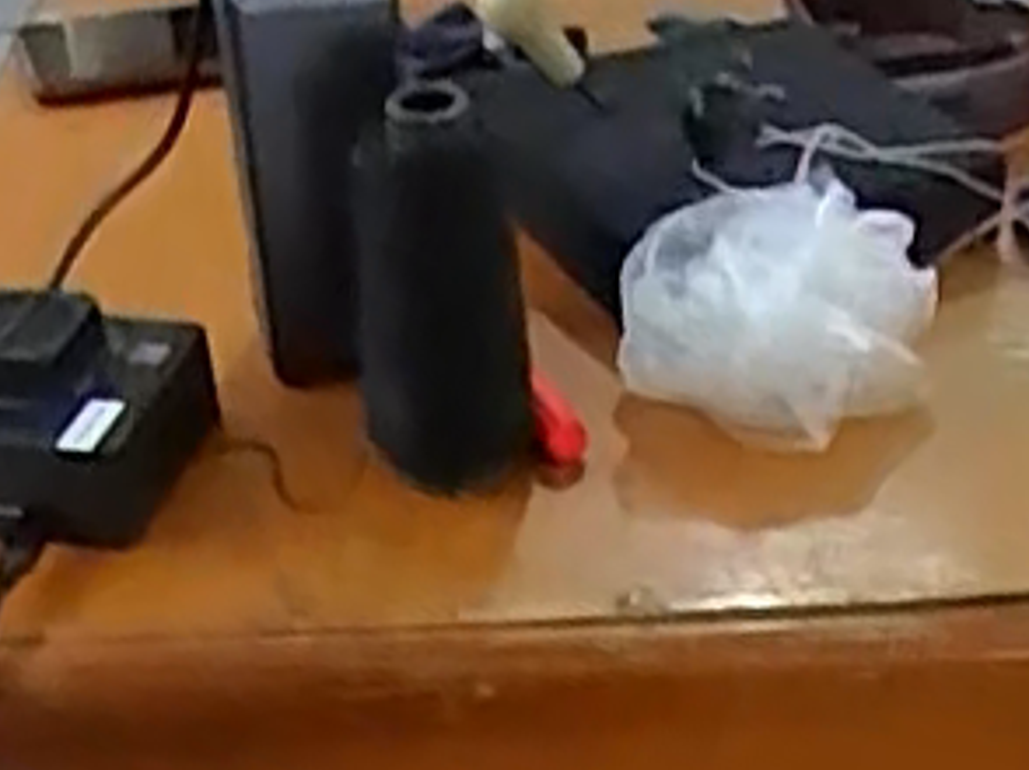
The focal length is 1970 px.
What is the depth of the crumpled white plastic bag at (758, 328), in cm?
59.8
